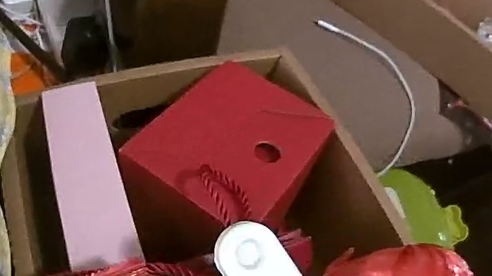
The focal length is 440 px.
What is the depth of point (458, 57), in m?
0.496
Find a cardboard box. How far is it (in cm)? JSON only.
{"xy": [418, 1], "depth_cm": 48.8}
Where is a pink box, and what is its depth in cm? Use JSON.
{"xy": [97, 221], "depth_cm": 24.6}
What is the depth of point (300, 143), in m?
0.290
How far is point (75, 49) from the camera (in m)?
0.431
